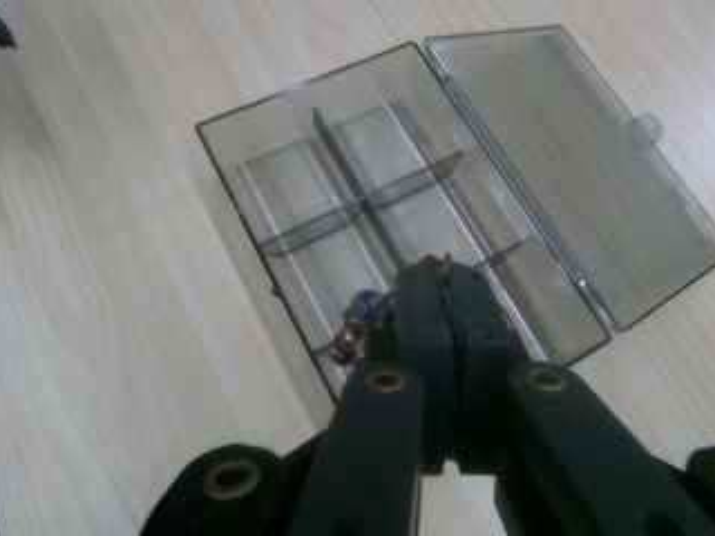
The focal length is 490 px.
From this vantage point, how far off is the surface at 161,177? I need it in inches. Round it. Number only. 11
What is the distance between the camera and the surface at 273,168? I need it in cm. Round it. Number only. 28
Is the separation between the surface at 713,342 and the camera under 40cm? Yes.
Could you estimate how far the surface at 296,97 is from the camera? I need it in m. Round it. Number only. 0.25
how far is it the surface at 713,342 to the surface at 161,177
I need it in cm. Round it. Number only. 32
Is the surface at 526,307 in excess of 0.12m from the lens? Yes.
